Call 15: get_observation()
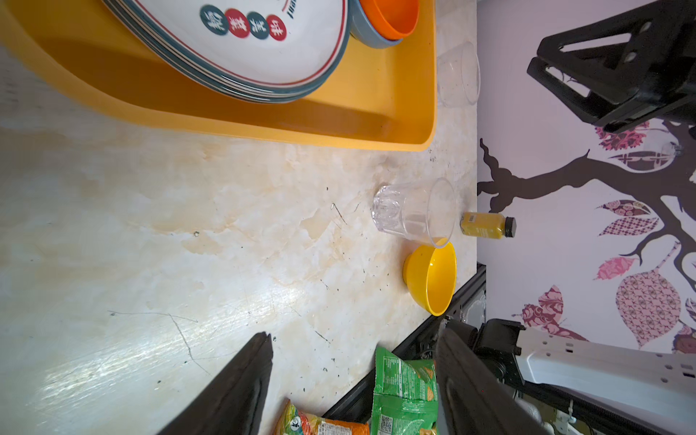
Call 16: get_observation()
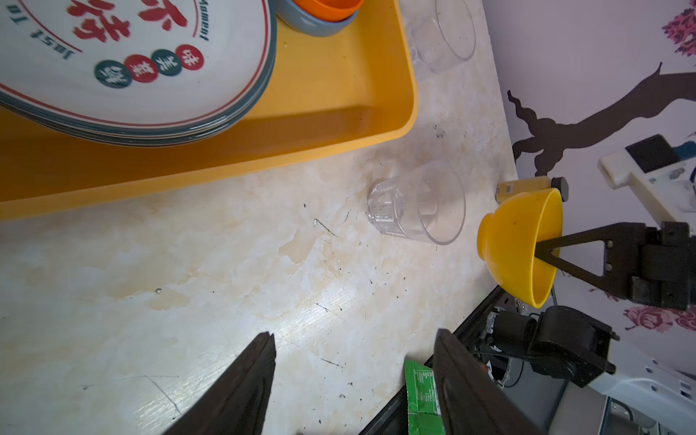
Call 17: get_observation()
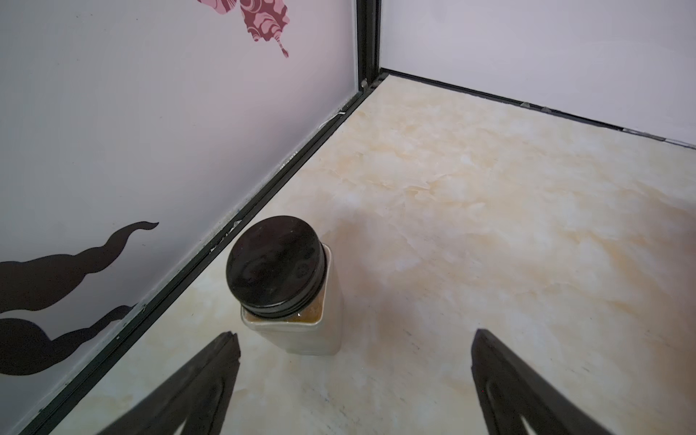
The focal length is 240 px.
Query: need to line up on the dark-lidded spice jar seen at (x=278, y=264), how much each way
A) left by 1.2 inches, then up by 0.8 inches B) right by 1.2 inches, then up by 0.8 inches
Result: A
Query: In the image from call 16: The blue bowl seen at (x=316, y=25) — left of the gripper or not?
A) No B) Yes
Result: B
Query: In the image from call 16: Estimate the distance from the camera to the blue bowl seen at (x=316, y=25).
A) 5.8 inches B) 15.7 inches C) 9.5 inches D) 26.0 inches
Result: C
